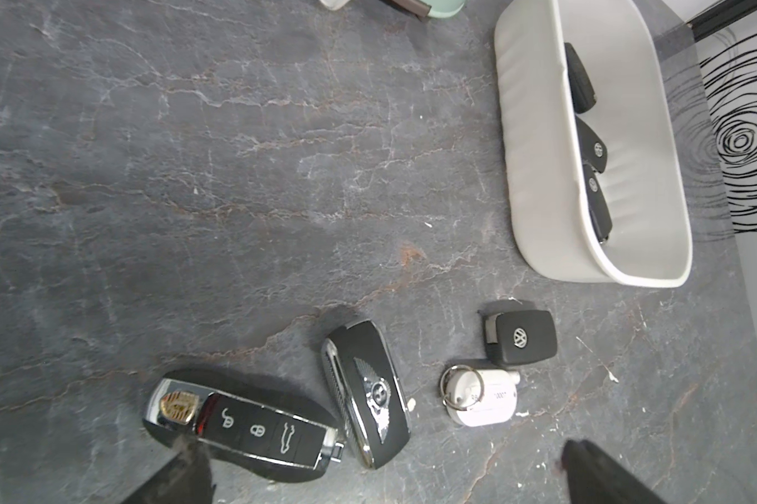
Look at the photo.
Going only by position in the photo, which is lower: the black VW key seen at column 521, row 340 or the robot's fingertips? the robot's fingertips
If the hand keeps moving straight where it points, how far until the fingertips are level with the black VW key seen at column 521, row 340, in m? approx. 0.132 m
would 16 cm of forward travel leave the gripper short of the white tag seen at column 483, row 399 nope
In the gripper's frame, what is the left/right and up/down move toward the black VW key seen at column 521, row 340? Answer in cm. right by 8.9 cm / down by 7.6 cm
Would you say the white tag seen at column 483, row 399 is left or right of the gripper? right
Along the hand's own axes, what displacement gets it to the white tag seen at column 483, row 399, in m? right by 0.058 m / down by 0.091 m / forward by 0.099 m
